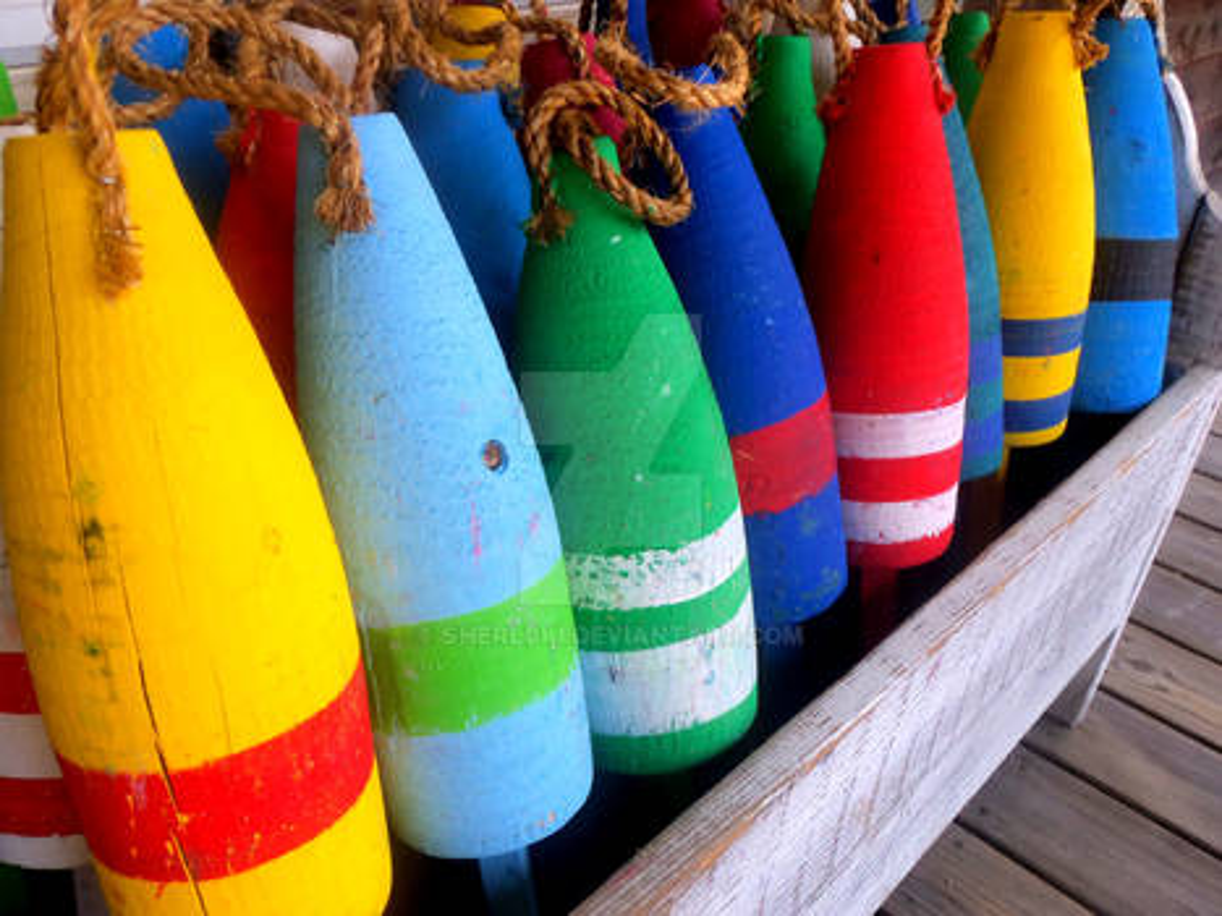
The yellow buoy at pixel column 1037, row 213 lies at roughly 107.7 centimetres from the camera.
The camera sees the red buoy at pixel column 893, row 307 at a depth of 94.9 centimetres.
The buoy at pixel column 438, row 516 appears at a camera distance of 74.5 centimetres.
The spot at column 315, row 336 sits 73.8 centimetres from the camera.
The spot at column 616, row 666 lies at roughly 85.4 centimetres from the camera.
